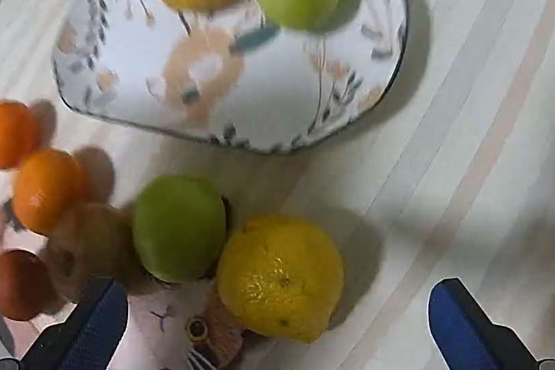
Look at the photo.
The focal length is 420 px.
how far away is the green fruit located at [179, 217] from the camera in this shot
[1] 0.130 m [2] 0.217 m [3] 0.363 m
2
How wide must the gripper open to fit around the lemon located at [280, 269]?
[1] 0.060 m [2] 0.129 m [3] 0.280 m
1
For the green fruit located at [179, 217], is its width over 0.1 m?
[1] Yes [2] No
2
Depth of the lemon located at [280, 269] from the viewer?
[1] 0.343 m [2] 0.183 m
2
